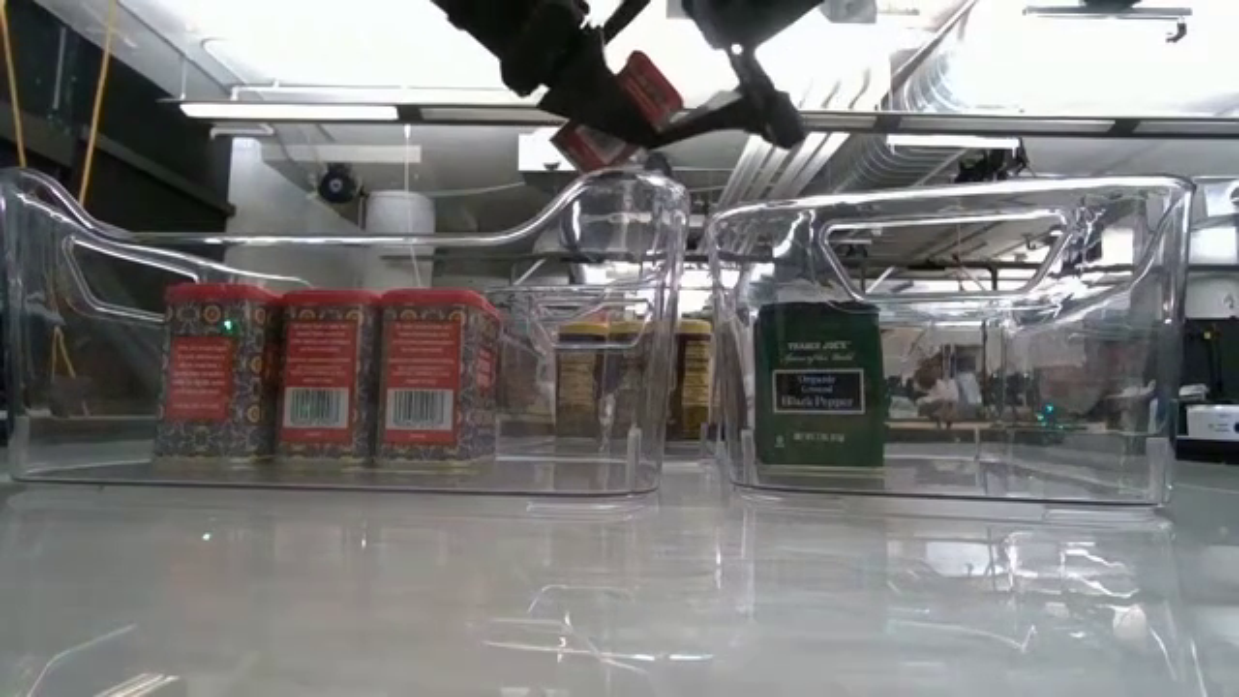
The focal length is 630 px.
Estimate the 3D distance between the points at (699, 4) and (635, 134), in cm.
9.2
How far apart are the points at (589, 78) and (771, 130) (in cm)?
12.5
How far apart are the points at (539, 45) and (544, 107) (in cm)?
4.4
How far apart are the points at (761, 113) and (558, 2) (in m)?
0.169
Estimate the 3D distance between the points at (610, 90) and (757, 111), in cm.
10.6
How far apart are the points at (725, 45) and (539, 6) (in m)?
0.145
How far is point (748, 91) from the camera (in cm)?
42.8
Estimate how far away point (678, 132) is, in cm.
43.2
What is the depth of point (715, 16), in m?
0.411
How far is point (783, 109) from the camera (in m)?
0.415
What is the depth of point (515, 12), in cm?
38.6
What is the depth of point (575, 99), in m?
0.390
